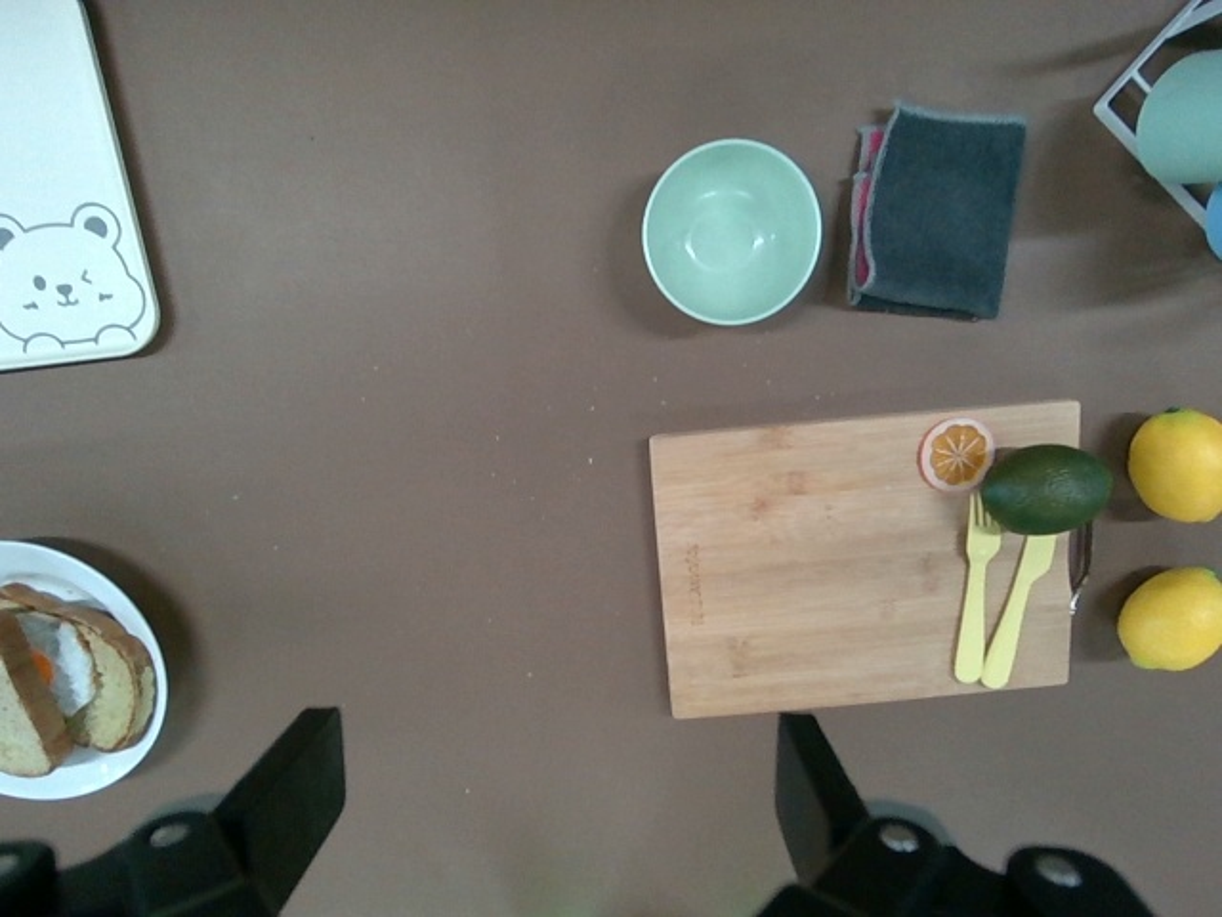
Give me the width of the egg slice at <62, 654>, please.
0.041 metres
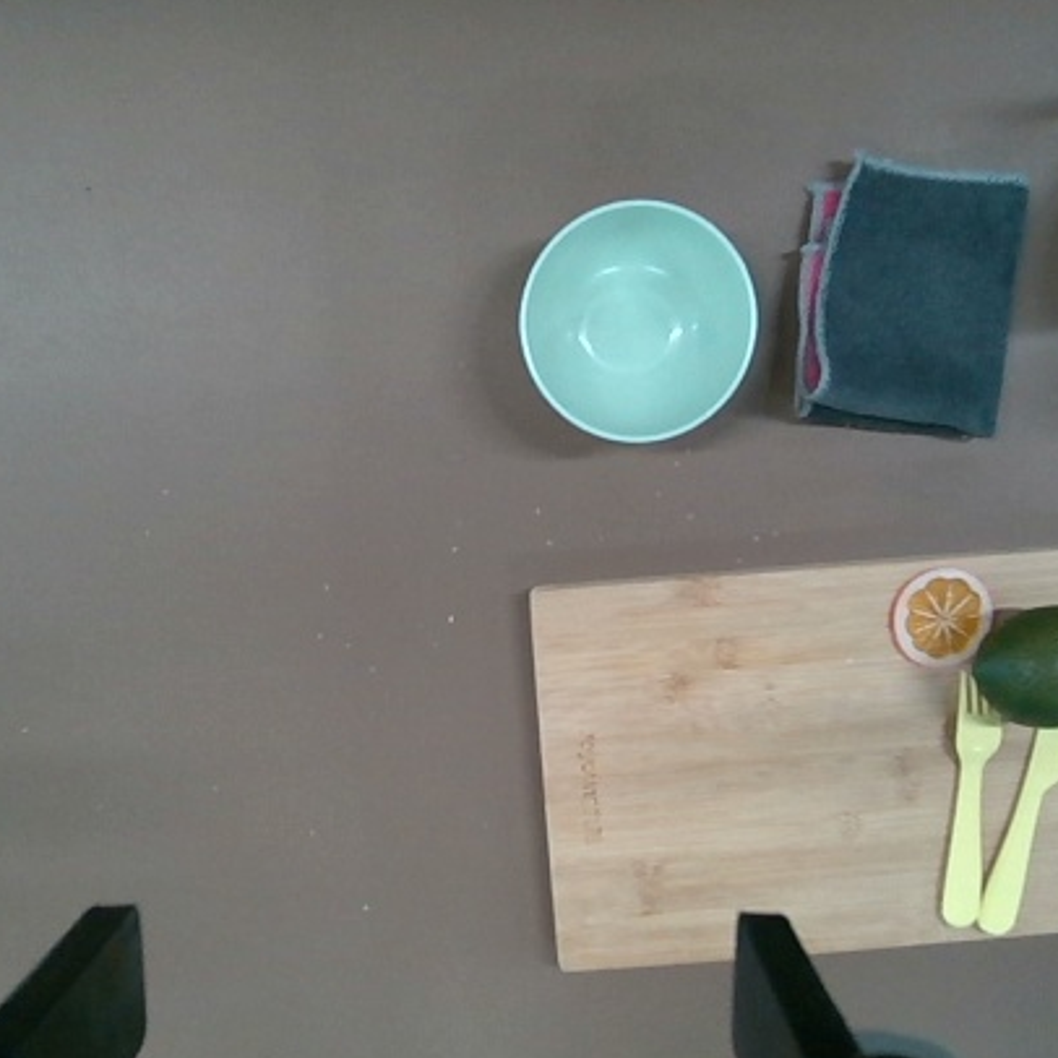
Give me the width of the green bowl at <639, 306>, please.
0.120 metres
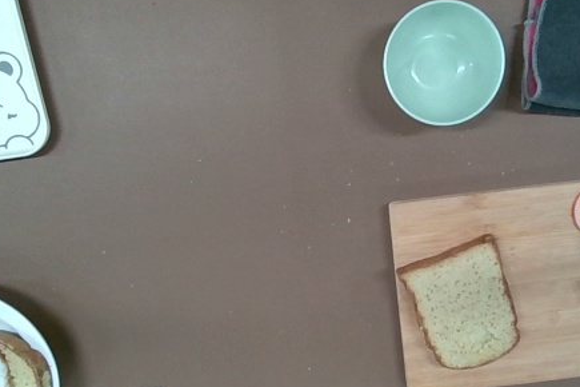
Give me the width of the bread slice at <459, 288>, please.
0.108 metres
